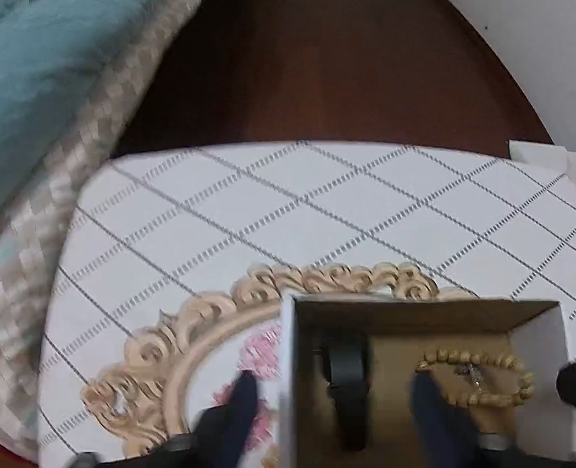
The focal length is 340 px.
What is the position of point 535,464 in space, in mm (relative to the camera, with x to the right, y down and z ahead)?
(61, 56, 52)

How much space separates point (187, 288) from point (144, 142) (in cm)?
89.2

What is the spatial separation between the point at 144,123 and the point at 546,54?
1.364 metres

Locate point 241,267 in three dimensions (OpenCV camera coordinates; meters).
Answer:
(-0.037, 0.026, 0.263)

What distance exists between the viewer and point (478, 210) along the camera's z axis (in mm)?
279

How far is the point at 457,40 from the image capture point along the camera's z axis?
129.3cm

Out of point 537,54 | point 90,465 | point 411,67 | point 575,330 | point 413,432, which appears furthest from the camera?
point 411,67

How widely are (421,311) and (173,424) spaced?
18.9 cm

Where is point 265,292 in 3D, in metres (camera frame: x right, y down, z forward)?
(-0.017, 0.044, 0.251)

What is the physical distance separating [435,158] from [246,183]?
0.609 ft

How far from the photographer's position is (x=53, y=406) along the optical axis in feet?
0.694

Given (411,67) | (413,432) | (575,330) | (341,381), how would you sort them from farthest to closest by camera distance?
(411,67)
(575,330)
(413,432)
(341,381)

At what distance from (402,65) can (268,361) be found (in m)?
1.262

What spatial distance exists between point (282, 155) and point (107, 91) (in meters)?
0.314

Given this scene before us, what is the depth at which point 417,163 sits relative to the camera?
307mm

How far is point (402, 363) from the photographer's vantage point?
0.216 meters

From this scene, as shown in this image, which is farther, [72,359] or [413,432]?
[72,359]

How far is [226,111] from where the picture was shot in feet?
3.363

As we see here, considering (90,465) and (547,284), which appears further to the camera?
(547,284)

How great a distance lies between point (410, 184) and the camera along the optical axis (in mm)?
295

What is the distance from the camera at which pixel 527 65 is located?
35.05 inches

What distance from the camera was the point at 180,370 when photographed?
0.226m

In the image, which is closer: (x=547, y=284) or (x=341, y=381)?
(x=341, y=381)
